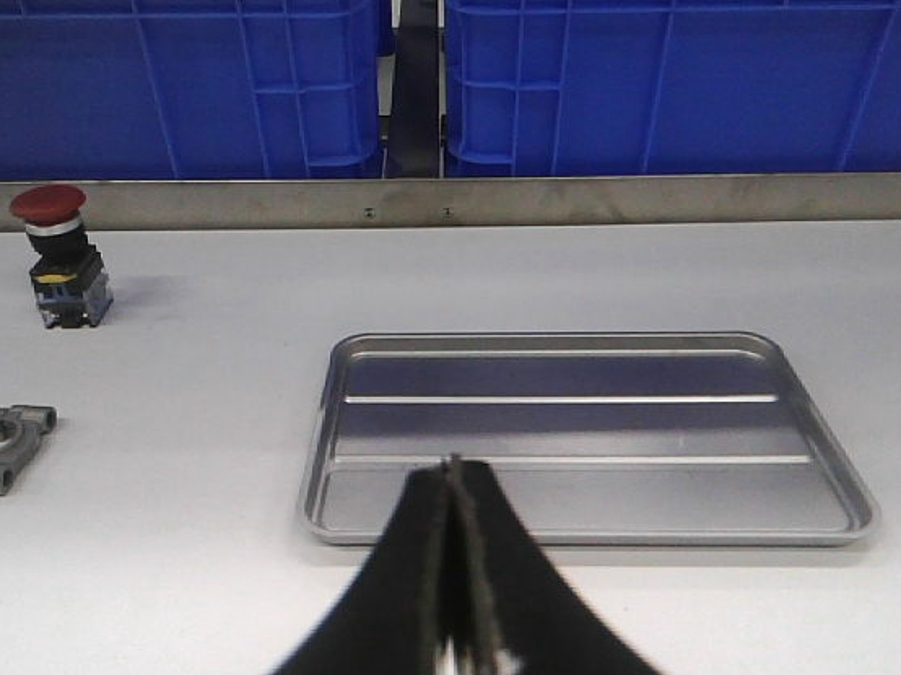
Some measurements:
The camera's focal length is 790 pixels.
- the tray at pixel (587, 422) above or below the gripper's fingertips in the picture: above
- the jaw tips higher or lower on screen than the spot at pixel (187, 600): higher
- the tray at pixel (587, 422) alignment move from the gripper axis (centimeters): right by 6.9, down by 11.2
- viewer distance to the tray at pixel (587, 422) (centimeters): 37.7
